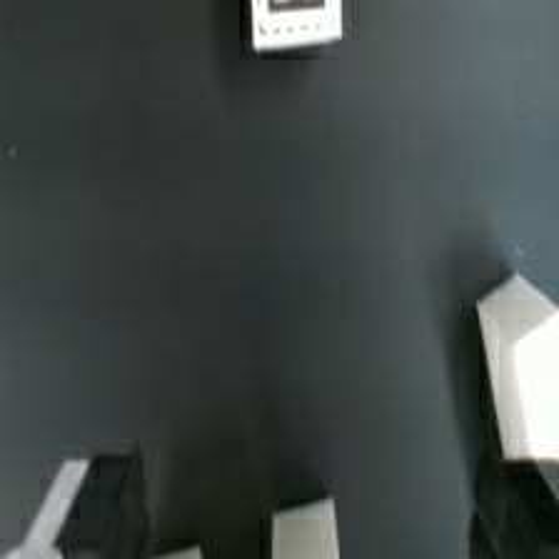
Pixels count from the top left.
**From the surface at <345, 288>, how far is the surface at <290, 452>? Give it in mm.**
54 millimeters

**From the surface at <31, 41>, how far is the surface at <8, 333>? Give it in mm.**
74 millimeters

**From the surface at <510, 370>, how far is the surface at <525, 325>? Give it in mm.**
13 millimeters

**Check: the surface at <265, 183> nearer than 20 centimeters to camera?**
yes

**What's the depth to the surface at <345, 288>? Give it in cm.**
18.2 centimeters

